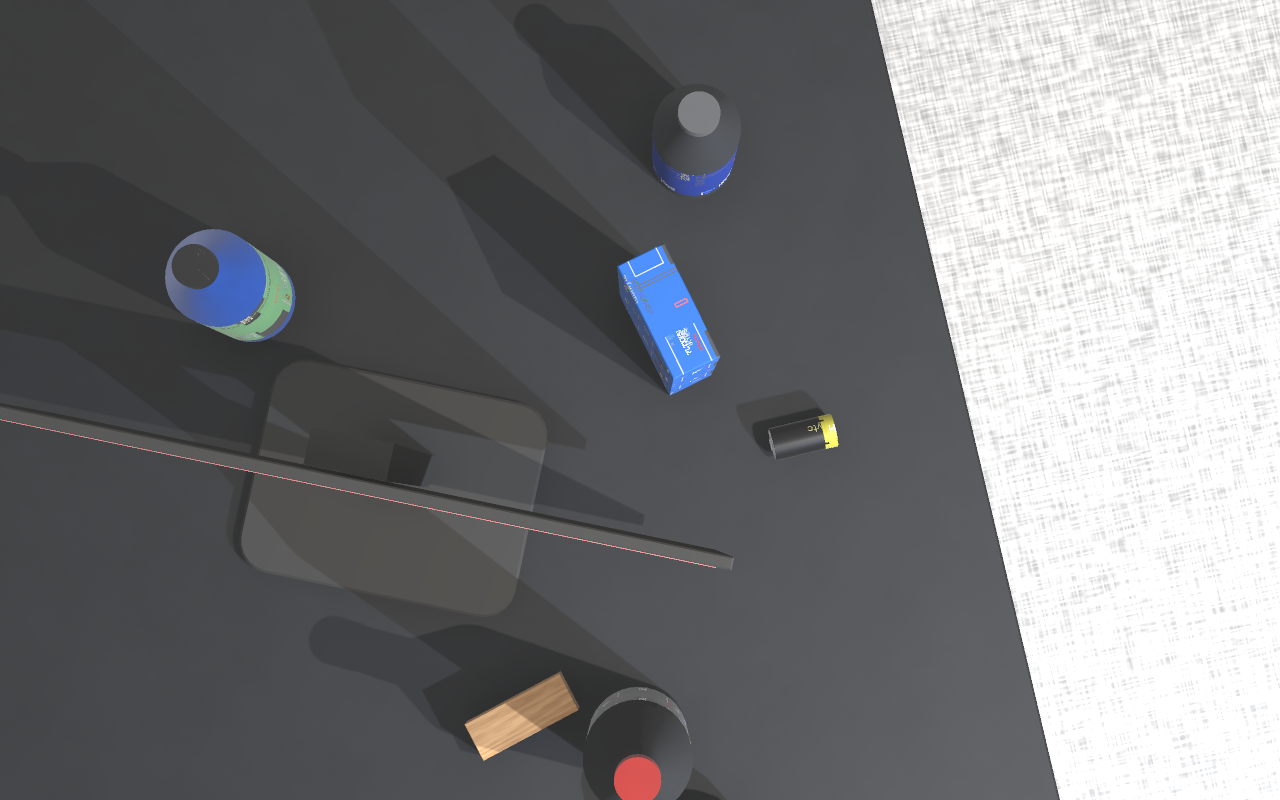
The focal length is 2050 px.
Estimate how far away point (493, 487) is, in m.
1.597
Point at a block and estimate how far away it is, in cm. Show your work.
Pixel: (522, 715)
Edges: (473, 741), (570, 690)
Size in the image = √((570 − 473)² + (741 − 690)²) = 110 px
True size ≈ 8.4 cm
Distance = focal length × true size / size in the image = 2050 × 8.4 / 110 = 156.5 cm
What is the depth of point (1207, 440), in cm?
224.7
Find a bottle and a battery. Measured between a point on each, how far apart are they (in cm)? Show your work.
Bottle: pixel (638, 746), depth ≈ 135.2 cm
Battery: pixel (803, 437), depth ≈ 158.3 cm
Offset in the image plane ≈ 23.7 cm
Depth offset = 158.3 − 135.2 = 23.1 cm
Distance = √(offset in the image plane² + depth offset²) = √(23.7² + 23.1²) = 33.1 cm
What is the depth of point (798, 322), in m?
1.615
